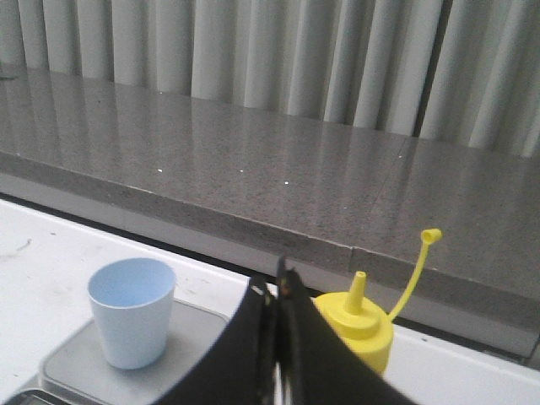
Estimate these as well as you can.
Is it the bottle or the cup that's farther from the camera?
the cup

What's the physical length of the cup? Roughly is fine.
99 mm

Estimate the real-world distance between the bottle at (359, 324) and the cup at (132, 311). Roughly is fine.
183 mm

